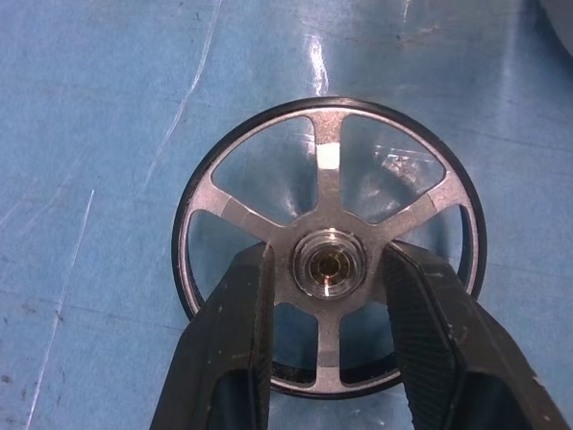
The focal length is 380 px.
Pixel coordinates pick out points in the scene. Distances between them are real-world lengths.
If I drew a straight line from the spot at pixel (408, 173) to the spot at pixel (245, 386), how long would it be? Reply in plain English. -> About 9.9 centimeters, straight-line.
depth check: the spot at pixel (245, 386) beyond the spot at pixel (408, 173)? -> nope
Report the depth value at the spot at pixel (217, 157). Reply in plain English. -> 11.9 centimeters or so.
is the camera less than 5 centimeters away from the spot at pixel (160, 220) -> nope
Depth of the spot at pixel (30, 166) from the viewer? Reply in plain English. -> Approximately 12.7 centimeters.
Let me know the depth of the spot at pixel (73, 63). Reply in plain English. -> 13.2 centimeters.
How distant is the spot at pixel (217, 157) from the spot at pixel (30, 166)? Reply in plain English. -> Estimated: 6.6 centimeters.
